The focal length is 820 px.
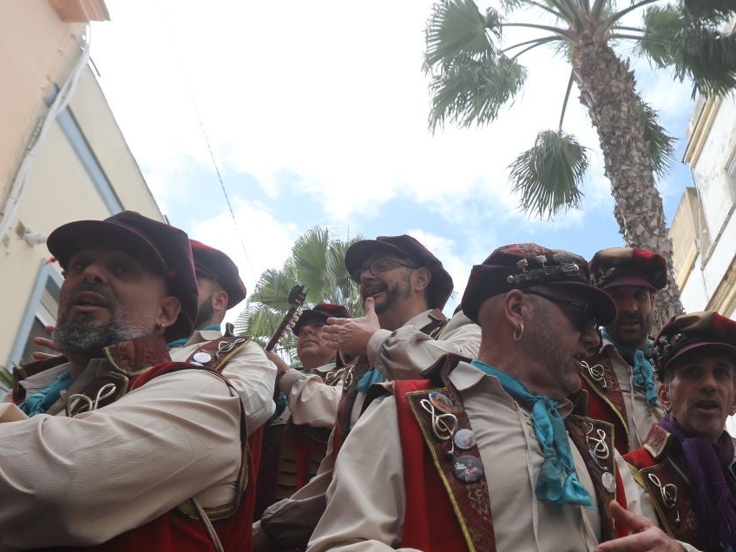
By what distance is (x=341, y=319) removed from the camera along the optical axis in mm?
3705

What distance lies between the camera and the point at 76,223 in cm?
266

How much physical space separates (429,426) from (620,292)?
2.07 meters

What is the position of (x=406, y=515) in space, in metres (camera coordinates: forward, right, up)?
(1.85, 0.09, -0.55)

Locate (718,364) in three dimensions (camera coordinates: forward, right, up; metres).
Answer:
(2.69, 1.23, -0.31)

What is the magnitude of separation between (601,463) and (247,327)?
36.5 ft

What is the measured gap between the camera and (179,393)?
2116 millimetres

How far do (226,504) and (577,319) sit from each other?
1053mm

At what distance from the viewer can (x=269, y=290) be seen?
1309 centimetres

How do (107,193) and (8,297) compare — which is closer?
(8,297)

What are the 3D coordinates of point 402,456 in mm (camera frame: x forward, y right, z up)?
(1919, 86, -426)

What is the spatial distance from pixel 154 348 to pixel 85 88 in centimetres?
1088

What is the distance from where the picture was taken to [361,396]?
2.39m

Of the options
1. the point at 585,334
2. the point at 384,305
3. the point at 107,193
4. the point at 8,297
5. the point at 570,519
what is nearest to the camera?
the point at 570,519

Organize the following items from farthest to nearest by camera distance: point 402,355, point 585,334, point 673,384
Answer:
point 402,355
point 673,384
point 585,334

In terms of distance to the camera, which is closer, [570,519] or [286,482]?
[570,519]

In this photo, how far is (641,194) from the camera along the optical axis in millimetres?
8348

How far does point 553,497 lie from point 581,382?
523mm

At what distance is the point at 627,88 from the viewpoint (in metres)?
9.70

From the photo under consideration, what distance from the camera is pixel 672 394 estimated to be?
2.74 meters

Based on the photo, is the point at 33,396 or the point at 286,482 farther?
the point at 286,482

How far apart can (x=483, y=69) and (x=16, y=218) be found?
232 inches

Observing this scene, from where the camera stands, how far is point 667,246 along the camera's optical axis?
808 cm
